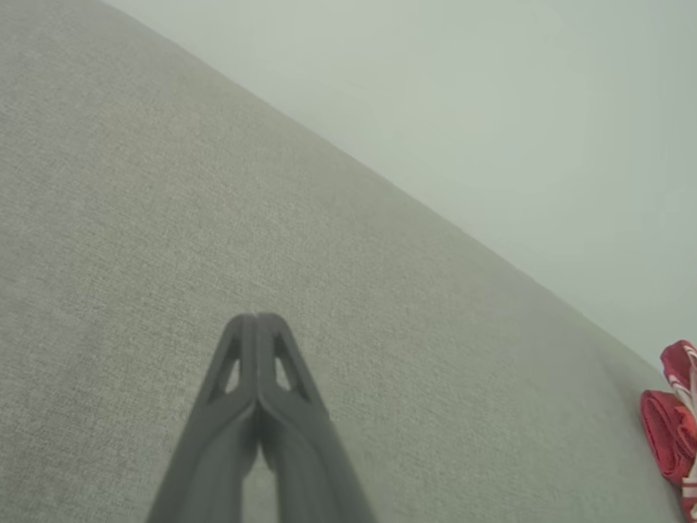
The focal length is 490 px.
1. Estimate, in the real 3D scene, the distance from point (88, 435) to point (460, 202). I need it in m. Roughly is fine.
0.68 m.
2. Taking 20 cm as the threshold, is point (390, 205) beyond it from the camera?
Yes.
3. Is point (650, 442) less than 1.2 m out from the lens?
Yes.
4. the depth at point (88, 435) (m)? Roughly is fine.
0.17 m.
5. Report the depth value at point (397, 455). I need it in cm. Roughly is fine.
26 cm.
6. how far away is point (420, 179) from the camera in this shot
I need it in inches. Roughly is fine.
30 in.
